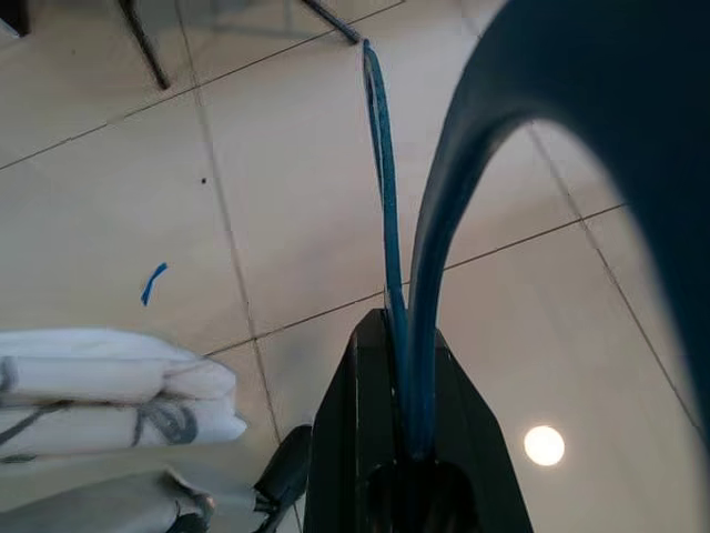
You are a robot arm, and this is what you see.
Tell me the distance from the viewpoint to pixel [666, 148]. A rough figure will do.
Its depth is about 5cm.
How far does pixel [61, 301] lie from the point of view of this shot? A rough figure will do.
Somewhere near 86cm.
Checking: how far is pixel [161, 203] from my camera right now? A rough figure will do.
Around 89cm.
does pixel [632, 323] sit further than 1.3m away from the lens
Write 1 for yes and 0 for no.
0
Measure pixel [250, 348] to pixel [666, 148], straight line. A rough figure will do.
My estimate is 76cm.
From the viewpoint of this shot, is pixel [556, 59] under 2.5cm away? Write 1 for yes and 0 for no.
0
